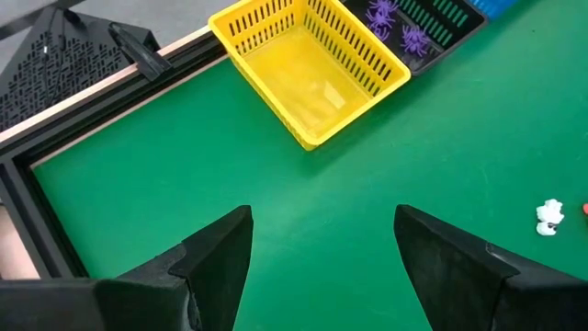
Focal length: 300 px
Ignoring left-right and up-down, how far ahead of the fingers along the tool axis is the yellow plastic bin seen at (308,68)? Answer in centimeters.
Approximately 22.8 cm
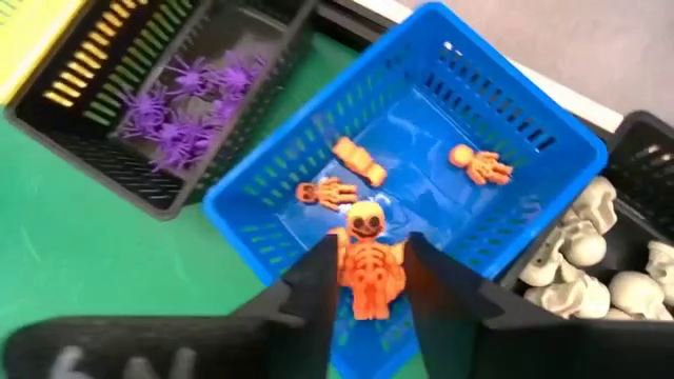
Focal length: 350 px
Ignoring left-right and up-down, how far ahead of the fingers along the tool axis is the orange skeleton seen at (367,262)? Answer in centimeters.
Approximately 4.6 cm
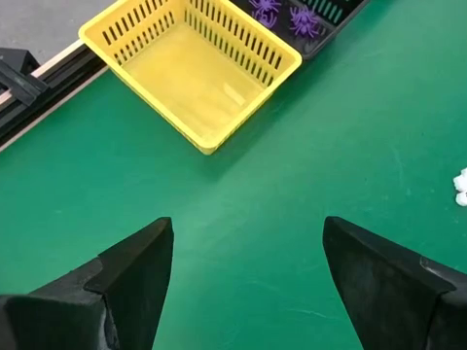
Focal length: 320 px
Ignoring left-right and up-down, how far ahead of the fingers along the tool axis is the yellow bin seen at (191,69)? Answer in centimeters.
Approximately 22.4 cm
